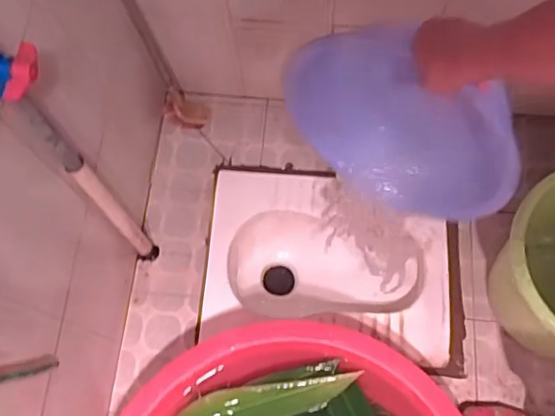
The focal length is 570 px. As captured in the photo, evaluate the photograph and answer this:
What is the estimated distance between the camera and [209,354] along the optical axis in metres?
1.03

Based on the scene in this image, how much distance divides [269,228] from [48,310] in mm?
591

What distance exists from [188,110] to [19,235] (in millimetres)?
610

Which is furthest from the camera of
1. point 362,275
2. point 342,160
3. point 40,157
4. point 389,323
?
point 362,275

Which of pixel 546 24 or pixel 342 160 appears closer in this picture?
pixel 546 24

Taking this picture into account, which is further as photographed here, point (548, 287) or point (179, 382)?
point (548, 287)

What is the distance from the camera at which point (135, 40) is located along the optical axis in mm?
1027

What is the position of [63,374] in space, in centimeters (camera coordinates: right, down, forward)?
(-34.1, 26.6, 91.9)

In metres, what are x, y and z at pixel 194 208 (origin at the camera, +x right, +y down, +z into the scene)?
(-0.184, 0.002, 1.270)

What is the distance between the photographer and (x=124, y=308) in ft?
3.66

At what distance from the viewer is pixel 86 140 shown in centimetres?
93.6

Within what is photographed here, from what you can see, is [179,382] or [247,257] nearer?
[179,382]

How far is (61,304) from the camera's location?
0.89 meters

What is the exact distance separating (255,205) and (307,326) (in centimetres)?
35.1

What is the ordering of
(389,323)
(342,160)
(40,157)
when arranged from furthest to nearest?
1. (389,323)
2. (342,160)
3. (40,157)

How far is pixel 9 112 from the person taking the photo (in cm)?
70.0

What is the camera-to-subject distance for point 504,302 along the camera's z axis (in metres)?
1.10

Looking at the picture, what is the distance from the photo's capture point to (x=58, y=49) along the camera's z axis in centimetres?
80.8

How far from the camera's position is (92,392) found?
3.334ft

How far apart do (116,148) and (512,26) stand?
0.77 metres

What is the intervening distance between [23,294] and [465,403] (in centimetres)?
83.8

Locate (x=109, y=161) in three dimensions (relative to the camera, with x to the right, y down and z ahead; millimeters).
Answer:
(-304, -84, 1031)

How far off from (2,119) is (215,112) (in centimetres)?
65.4
